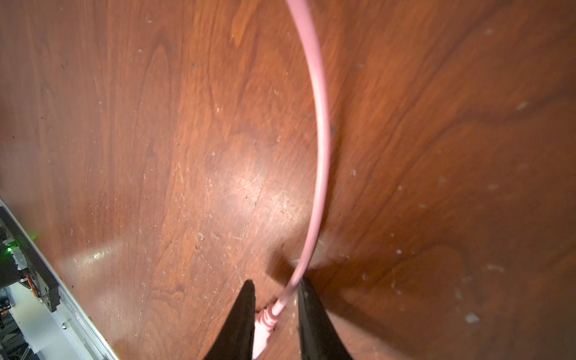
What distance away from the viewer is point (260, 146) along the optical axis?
0.089 m

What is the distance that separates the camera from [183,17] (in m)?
0.093

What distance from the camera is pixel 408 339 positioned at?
0.079 metres

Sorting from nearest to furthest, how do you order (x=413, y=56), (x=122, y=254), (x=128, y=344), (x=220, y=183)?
(x=413, y=56) < (x=220, y=183) < (x=122, y=254) < (x=128, y=344)

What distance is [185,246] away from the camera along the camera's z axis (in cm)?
13.3

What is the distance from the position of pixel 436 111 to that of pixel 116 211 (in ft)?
0.701

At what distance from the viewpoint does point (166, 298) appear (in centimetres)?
16.1

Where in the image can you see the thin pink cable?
[324,140]

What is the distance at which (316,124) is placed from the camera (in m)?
0.076

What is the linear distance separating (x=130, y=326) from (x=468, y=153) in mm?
301

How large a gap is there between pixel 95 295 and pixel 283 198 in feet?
0.966

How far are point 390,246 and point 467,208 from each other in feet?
0.083

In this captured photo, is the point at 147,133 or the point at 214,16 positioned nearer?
the point at 214,16

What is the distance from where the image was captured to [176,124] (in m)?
0.111

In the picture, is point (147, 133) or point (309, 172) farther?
point (147, 133)

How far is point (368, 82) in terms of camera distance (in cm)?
6.5

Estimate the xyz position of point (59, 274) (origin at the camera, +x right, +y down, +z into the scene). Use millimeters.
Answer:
(-315, 136, 294)

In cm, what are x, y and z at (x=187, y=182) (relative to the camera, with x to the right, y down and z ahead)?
(-5.1, 0.4, 11.7)
